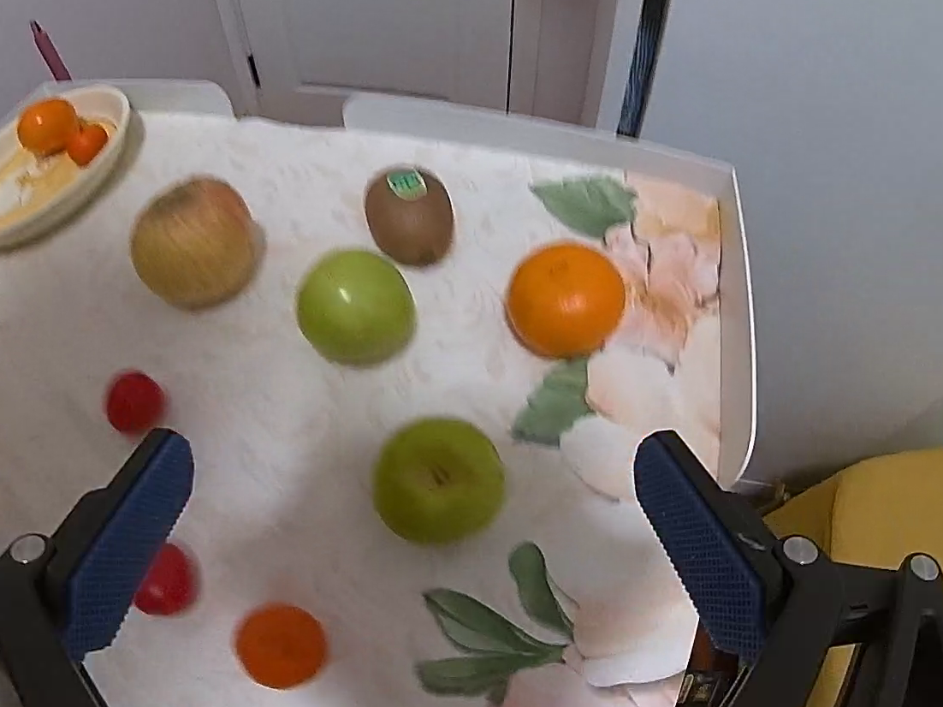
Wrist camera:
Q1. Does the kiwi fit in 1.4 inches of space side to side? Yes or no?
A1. no

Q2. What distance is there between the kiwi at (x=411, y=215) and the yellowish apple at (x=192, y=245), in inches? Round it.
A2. 5

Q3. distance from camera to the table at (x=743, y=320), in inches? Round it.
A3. 9

